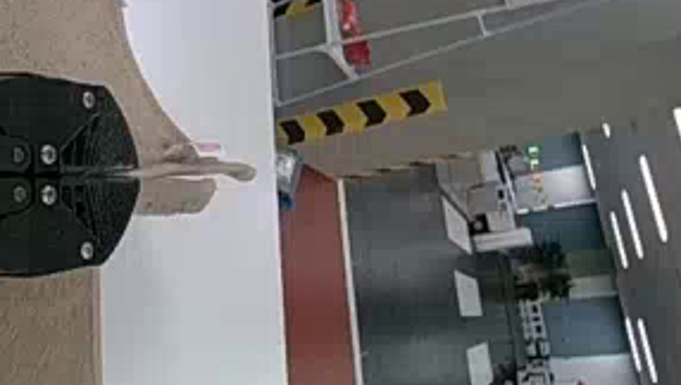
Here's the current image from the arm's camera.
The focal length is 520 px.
Question: Which has the larger distance to the camera, the point at <425, 310> or the point at <627, 376>?
A) the point at <425, 310>
B) the point at <627, 376>
Answer: B)

Question: Work out how far the point at <460, 212> is from the camera's viewpoint.
A) 4.04 metres
B) 7.95 metres
C) 5.67 metres
Answer: B)

Question: How far away from the viewer does the point at <546, 307> sit?
A) 22.59 metres
B) 39.99 metres
C) 12.76 metres
D) 7.21 metres
Answer: C)

Question: What depth does the camera see the point at <417, 283> at?
A) 4.70 metres
B) 2.23 metres
Answer: A)

Question: Estimate, in the real 3D scene, the distance from the point at <455, 367> to the point at <417, 283>.
A) 1.36 metres
B) 1.94 metres
Answer: A)

